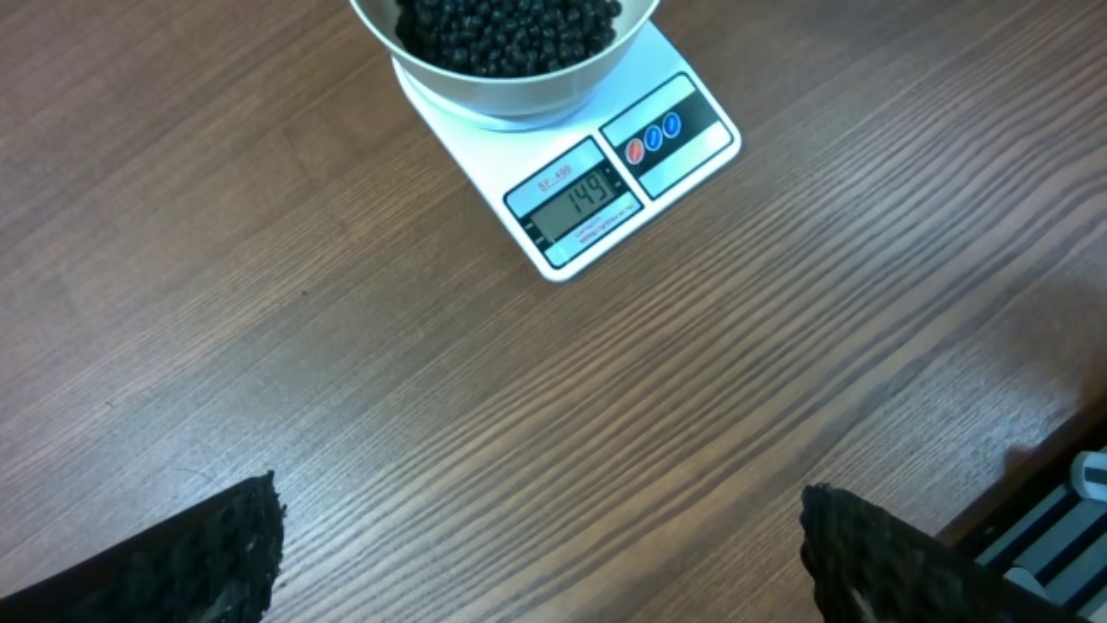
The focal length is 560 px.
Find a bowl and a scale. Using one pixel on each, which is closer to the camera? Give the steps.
Bowl: at (550, 92), depth ≈ 27.5 cm
Scale: at (582, 170), depth ≈ 33.5 cm
Comparison: 27.5 < 33.5
Closer: bowl
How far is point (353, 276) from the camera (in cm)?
34.5
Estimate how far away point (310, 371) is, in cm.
33.6
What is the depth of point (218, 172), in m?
0.356
